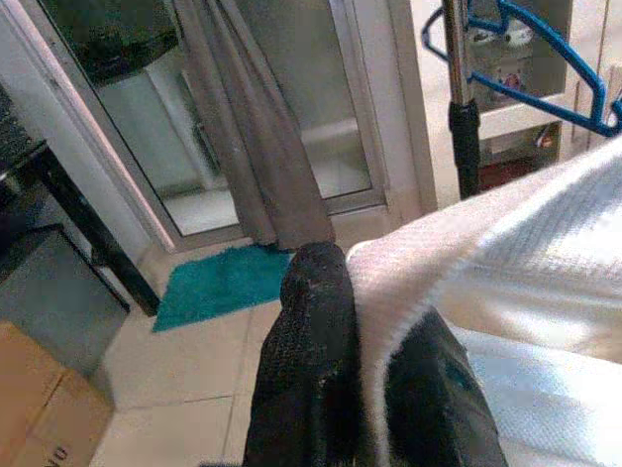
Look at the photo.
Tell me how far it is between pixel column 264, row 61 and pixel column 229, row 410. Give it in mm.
approx. 906 mm
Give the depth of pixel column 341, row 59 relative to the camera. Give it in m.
approx. 1.248 m
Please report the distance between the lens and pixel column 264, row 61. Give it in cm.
approx. 105.3 cm
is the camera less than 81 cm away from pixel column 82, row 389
no
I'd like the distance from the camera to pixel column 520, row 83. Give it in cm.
approx. 93.0 cm
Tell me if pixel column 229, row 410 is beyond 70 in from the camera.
no
